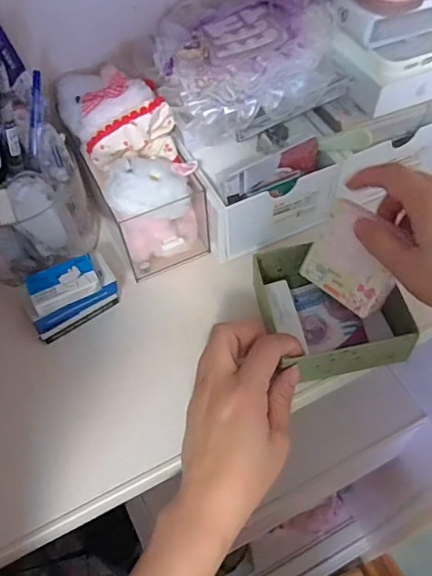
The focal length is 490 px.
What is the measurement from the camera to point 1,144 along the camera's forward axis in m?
0.378

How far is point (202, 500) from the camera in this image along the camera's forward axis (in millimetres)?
282

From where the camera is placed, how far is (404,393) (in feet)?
2.253

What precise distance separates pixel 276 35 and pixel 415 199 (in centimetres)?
18.6

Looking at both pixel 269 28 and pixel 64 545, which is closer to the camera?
pixel 269 28

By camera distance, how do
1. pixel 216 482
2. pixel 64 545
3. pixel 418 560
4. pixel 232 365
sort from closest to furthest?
1. pixel 216 482
2. pixel 232 365
3. pixel 64 545
4. pixel 418 560

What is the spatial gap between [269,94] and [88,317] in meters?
0.221

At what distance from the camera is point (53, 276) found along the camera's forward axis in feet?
1.229

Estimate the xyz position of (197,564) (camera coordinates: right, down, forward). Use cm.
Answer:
(-1.1, 16.0, 27.0)

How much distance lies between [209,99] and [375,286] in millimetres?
187

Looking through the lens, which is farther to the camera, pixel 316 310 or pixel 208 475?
pixel 316 310

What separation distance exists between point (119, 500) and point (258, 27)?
373 mm

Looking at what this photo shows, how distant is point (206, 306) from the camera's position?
1.315ft

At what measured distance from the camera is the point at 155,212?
14.82 inches

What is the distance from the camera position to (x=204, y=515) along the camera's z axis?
0.911 ft

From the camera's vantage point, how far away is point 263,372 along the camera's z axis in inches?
11.78

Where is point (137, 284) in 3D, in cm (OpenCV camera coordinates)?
(-6.6, -0.1, 42.1)

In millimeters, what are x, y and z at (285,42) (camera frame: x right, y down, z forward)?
(53, -184, 389)

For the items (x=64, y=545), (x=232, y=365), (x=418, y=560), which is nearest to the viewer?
(x=232, y=365)

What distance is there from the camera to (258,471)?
28.7 cm

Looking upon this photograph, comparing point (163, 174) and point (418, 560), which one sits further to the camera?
point (418, 560)

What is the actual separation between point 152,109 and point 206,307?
157 millimetres

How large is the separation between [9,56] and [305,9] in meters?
0.232
